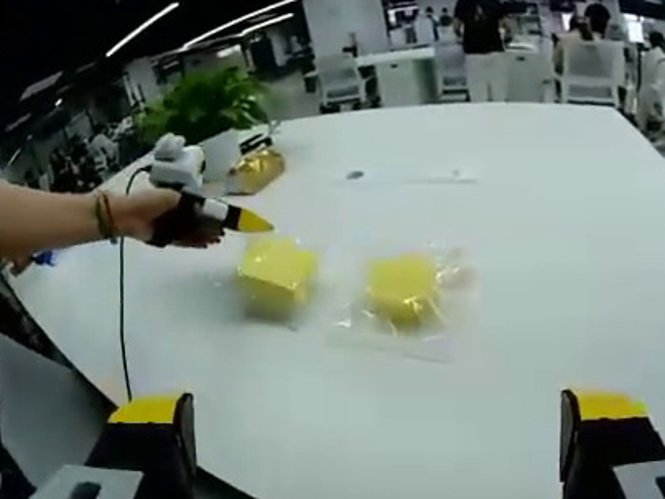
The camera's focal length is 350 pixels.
Range to the potted plant? Tell me briefly.
Answer:
The camera depth at the potted plant is 78.5 centimeters.
Range to the yellow rectangular silicone block at pixel <400, 284>? Use a full sentence.
Answer:
The camera depth at the yellow rectangular silicone block at pixel <400, 284> is 36.8 centimeters.
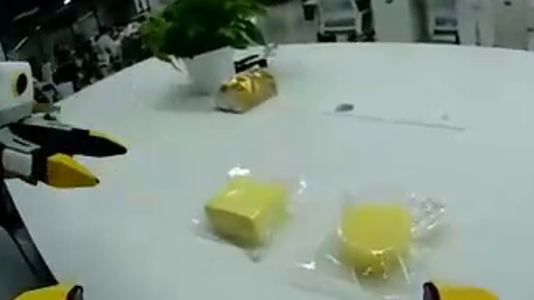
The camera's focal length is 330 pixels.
Range to the yellow rectangular silicone block at pixel <247, 211>? Use a full sentence.
Answer:
The camera depth at the yellow rectangular silicone block at pixel <247, 211> is 38.2 centimeters.
Range to the potted plant? Tell me briefly.
Answer:
The camera depth at the potted plant is 85.6 centimeters.
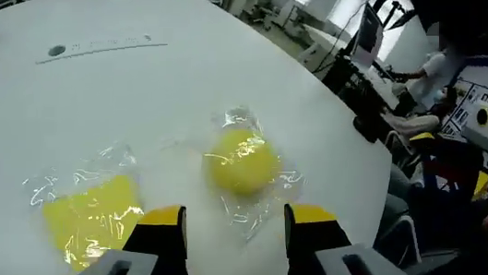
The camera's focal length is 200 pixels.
Range to the soft yellow block at pixel <244, 164>? Use a full sentence.
Answer:
The camera depth at the soft yellow block at pixel <244, 164> is 20.2 centimeters.
